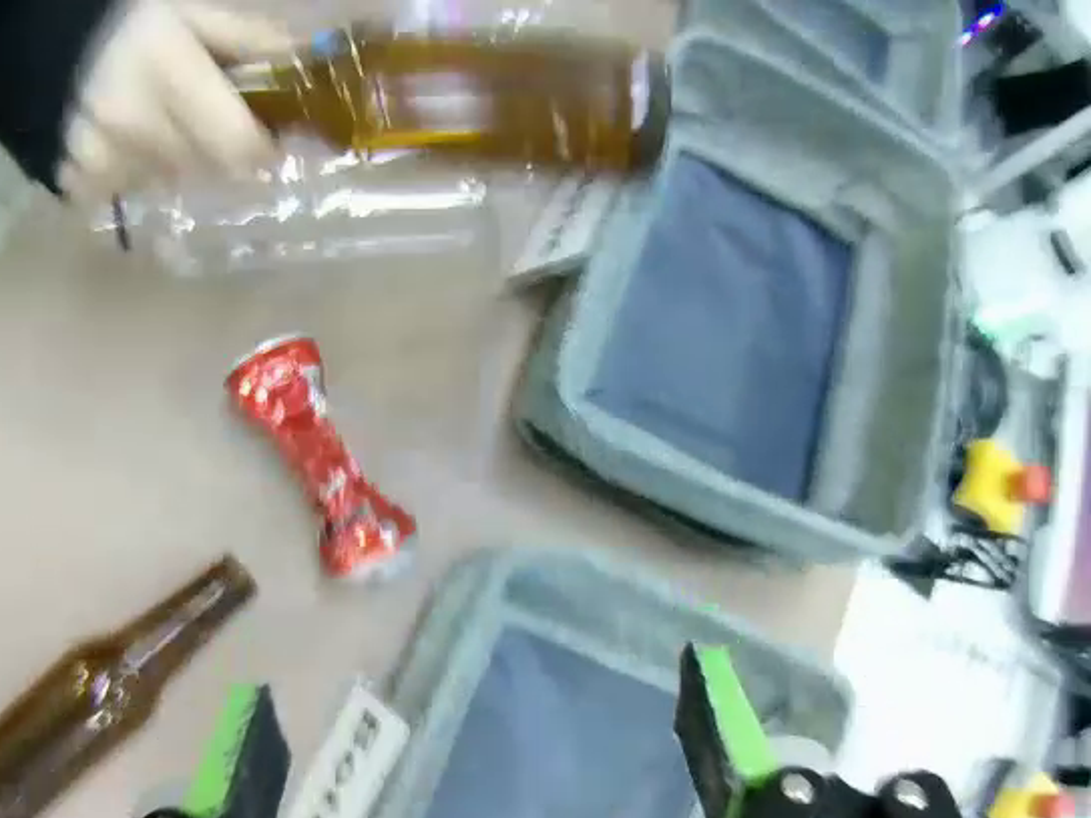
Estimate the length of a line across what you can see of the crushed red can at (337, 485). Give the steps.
Real span ≈ 12.5 cm
Opposite edges: (261, 347), (386, 574)
Apparent span = sqrt((386 - 261)^2 + (574 - 347)^2) = 259 px
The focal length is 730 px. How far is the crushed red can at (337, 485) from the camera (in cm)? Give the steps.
Distance = focal length * real span / apparent span = 730 * 12.5 / 259 = 35.2 cm
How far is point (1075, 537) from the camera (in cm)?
60.5
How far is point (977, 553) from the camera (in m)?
0.63
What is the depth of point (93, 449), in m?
0.36
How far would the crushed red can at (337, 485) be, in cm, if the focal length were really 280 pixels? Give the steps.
Distance = focal length * real span / apparent span = 280 * 12.5 / 259 = 13.5 cm
